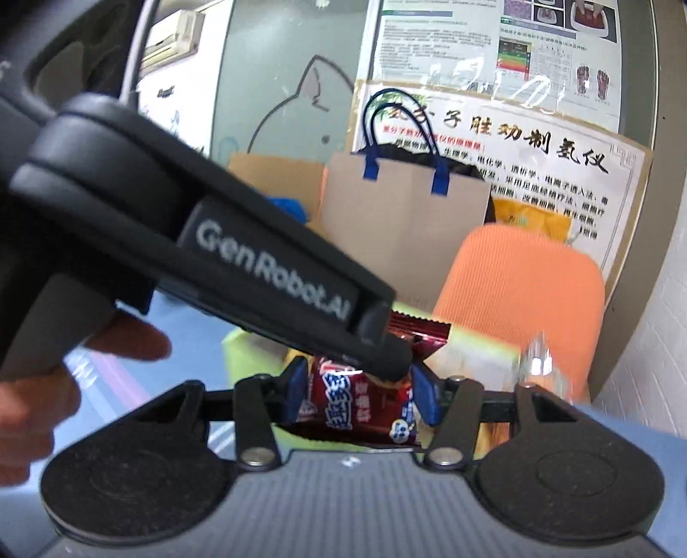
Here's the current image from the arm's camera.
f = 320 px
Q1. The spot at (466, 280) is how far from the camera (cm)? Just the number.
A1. 63

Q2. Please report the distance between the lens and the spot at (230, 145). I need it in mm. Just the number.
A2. 1345

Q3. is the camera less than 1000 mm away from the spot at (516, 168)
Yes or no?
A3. Yes

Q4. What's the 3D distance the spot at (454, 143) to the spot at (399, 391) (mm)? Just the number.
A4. 933

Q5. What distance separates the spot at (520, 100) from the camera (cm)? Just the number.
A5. 71

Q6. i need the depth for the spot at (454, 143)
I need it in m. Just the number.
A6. 0.87

